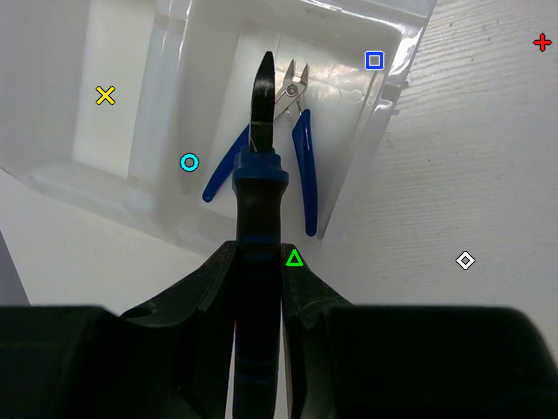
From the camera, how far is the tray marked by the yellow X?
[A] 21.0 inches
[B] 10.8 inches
B
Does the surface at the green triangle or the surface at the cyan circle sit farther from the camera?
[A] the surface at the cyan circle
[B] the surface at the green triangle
A
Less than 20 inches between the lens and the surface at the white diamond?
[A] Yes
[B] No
A
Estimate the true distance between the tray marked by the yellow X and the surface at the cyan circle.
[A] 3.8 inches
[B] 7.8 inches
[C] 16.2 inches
A
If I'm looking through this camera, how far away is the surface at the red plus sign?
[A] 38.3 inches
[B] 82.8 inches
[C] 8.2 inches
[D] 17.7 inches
C
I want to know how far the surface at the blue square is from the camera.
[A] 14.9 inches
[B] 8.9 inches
B
